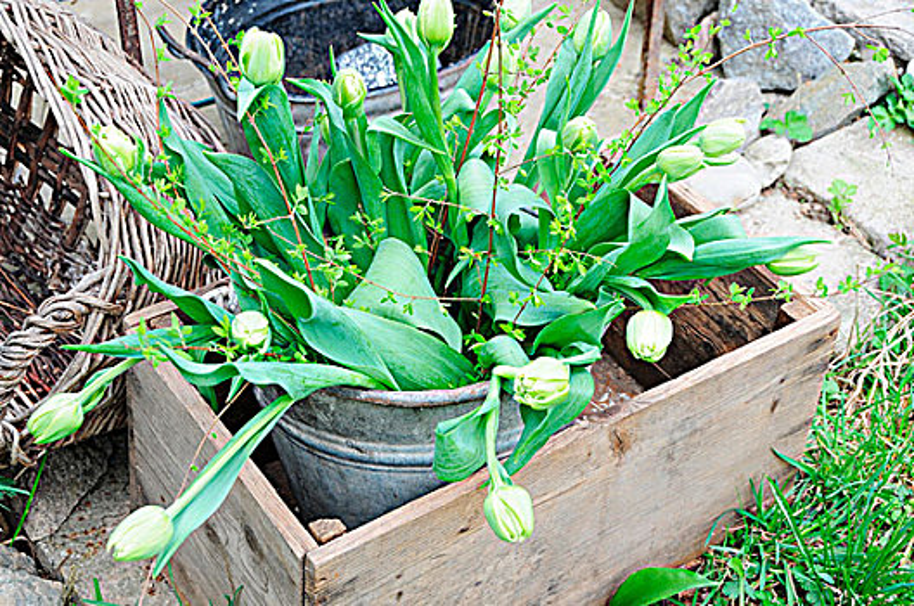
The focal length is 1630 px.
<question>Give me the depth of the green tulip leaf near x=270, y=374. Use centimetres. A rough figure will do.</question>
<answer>132 centimetres</answer>
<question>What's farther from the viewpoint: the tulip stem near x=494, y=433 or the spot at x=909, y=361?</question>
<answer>the spot at x=909, y=361</answer>
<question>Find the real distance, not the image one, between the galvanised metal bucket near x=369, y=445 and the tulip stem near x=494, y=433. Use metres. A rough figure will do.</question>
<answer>0.17 metres</answer>
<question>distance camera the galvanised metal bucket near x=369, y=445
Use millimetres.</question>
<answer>1425 millimetres</answer>
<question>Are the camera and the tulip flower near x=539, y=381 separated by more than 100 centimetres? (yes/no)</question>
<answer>yes</answer>
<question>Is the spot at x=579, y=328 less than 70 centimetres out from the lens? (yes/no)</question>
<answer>no</answer>
